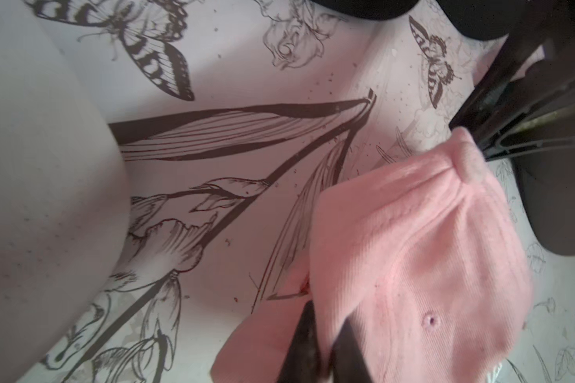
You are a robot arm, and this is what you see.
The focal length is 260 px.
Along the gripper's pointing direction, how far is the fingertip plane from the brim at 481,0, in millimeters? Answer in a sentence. The approach-axis offset between the TCP and the brim at 481,0 is 295 millimeters.
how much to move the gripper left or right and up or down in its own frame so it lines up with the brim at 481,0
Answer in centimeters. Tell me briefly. Move 18.3 centimeters right and 11.1 centimeters up.
